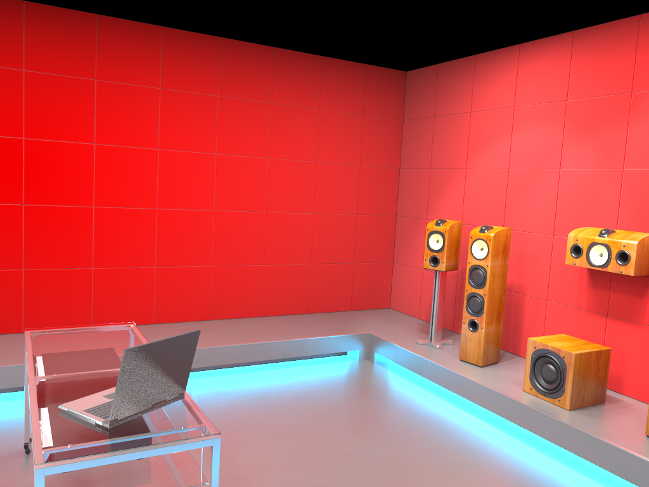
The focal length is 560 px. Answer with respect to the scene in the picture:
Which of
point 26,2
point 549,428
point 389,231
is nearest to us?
point 549,428

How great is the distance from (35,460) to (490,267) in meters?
3.24

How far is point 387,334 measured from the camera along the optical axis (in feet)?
16.3

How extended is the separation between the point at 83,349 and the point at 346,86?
375 centimetres

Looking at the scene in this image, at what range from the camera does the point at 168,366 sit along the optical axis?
198cm

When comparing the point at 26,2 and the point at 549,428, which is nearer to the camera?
the point at 549,428

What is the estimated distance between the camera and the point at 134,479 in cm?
194

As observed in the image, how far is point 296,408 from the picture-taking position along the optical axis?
12.7 ft

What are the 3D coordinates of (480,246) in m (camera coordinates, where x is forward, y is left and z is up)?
(4.18, -1.16, -0.03)

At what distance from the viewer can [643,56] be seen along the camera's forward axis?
11.9 ft

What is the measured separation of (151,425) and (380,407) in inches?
92.4

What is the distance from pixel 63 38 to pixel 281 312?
2.96 m

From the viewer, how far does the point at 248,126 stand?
16.6 ft

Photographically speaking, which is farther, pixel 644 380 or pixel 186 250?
pixel 186 250

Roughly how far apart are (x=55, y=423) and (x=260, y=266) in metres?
3.45

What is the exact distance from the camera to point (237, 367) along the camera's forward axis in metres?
4.62

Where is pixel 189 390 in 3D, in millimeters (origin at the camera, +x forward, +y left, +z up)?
(4056, 976, -1063)

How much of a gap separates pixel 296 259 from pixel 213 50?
2.03 m

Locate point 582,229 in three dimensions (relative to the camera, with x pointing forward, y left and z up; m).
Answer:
(3.85, -1.77, 0.09)

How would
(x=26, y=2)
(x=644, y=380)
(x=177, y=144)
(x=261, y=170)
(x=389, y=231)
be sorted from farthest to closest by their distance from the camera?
(x=389, y=231)
(x=261, y=170)
(x=177, y=144)
(x=26, y=2)
(x=644, y=380)

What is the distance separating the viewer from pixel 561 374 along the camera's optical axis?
3.47 m

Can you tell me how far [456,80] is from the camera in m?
5.17

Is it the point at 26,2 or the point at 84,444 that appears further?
the point at 26,2
